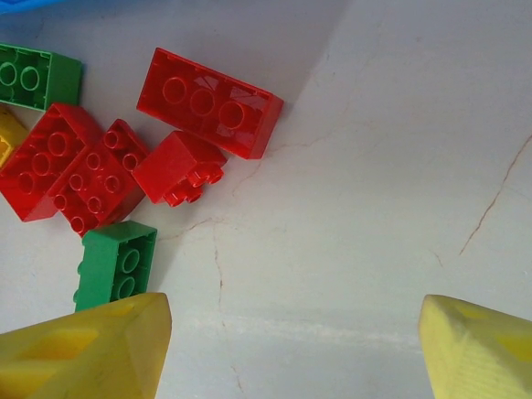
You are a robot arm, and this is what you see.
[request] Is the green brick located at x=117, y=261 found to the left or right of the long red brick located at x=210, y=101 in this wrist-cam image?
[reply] Left.
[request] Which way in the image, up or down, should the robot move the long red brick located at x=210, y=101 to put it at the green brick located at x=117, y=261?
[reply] Down.
